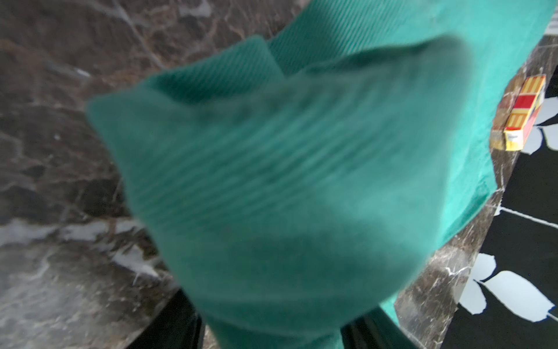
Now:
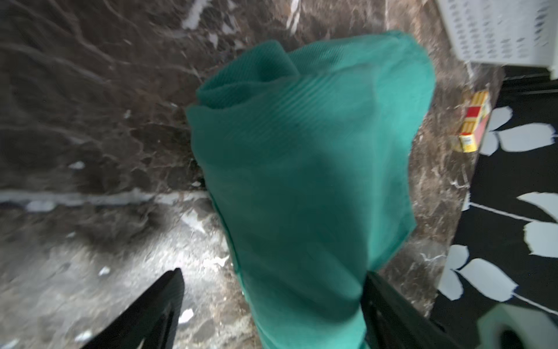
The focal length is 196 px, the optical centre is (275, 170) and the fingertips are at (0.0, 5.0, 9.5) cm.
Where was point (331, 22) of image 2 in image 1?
out of view
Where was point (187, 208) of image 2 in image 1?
[124, 244]
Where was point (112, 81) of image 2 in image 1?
out of view
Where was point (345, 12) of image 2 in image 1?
out of view
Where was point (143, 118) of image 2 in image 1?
[17, 95]
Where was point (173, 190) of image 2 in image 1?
[94, 217]
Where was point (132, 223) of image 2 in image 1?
[18, 275]
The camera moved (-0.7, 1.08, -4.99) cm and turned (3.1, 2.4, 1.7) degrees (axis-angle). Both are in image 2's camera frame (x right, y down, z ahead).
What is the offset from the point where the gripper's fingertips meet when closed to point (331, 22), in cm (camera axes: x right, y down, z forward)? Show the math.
Same point in image 1: out of view, so can't triangulate
Depth by eye ≈ 16.4 cm
Right of the camera ≈ 4.7 cm
Down from the camera ≈ -11.6 cm
From the fingertips = (right, down, depth) − fingertips = (4.7, -11.6, 16.4) − (0.0, 5.0, 9.5) = (4.7, -16.6, 6.9) cm
If I closed now, would that point be between the fingertips? no
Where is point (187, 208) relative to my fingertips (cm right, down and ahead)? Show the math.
Same point in image 1: (124, 244)
Lens distortion: small
Without the rotation = (124, 244) rotated by (-3.1, -2.4, -1.7) degrees = (109, 264)
Shift in x = 109 − 187 = -78 px
Pixels from centre = 109 − 275 = -166 px
Depth = (focal length × move right − pixels from centre × move ahead) ÷ shift = (196 × (-0.7) − (-166) × (-4.99)) ÷ (-78) = (-137.2 − 828.34) ÷ (-78) = -965.54 ÷ (-78) = 12.4 cm
Right of the camera = (x − centre x) × depth ÷ focal length = (187 − 275) × 12.4 ÷ 196 = -5.6 cm
Down from the camera = (y − centre y) × depth ÷ focal length = (208 − 170) × 12.4 ÷ 196 = 2.4 cm
From the fingertips = (right, down, depth) − fingertips = (-5.6, 2.4, 12.4) − (0.0, 5.0, 9.5) = (-5.6, -2.6, 2.9) cm
If I closed now, would that point be between the fingertips? no
